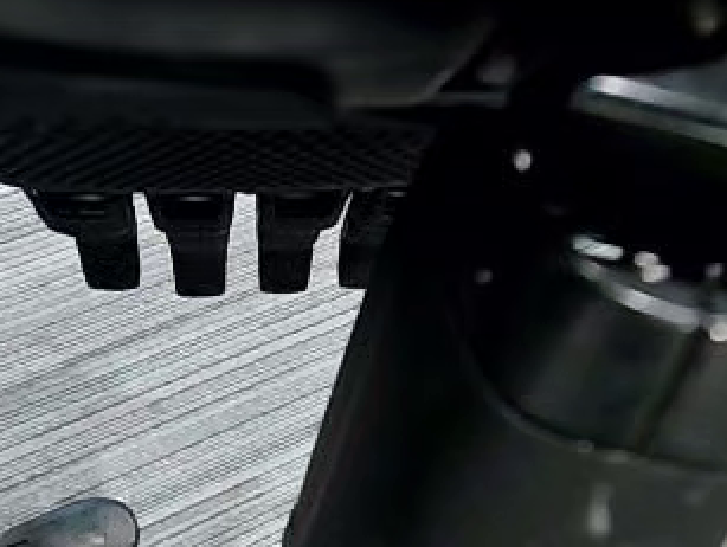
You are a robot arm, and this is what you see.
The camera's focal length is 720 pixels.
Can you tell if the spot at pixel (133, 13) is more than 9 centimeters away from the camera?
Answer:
No
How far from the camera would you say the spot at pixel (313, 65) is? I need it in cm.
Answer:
Around 5.7 centimeters
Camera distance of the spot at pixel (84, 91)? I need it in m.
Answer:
Around 0.061 meters
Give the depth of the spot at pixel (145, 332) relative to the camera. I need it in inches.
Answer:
Around 23.1 inches
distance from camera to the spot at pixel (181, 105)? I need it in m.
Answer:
Around 0.063 meters
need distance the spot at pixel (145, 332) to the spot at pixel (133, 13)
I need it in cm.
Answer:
Around 56.6 centimeters
